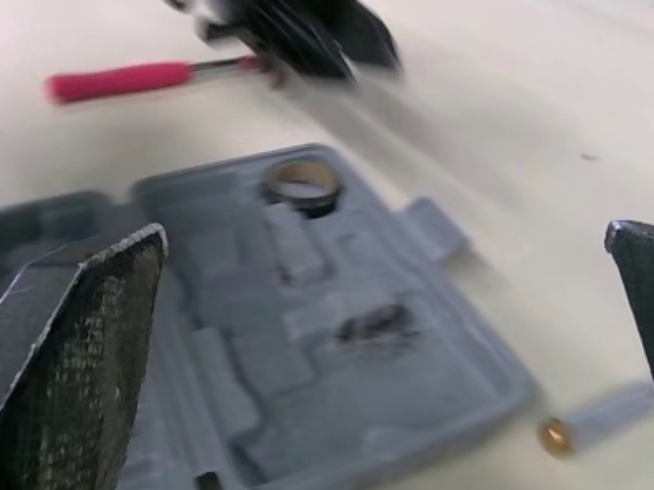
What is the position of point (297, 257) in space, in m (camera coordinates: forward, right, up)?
(0.324, -0.015, -0.006)

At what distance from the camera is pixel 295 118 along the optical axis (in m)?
0.452

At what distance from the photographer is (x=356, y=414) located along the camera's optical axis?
0.834 feet

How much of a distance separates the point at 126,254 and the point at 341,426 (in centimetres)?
18.0

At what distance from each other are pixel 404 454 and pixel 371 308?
7.9cm

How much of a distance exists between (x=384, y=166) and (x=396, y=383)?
0.576 feet

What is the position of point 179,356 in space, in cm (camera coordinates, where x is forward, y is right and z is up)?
(26.5, -5.9, -4.5)

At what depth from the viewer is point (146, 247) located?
9.5cm

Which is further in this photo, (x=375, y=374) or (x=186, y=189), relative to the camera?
(x=186, y=189)

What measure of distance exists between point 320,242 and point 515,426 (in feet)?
0.426

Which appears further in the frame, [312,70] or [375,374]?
[312,70]

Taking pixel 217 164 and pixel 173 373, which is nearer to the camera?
pixel 173 373

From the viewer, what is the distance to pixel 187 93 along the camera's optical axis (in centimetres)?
47.6

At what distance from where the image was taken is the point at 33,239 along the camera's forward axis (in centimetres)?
33.0

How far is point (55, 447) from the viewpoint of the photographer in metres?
0.065

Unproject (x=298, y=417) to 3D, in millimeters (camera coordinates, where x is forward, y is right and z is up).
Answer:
(252, -11, -66)

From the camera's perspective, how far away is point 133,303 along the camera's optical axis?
8.7 cm

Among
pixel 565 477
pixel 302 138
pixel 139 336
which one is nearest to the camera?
pixel 139 336

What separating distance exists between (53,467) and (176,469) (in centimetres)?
17.2

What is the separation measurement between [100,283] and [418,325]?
8.95 inches

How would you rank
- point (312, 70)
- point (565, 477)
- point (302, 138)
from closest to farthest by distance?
point (565, 477) → point (312, 70) → point (302, 138)

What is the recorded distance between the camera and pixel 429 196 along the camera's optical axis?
0.383m

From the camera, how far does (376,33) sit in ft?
1.159
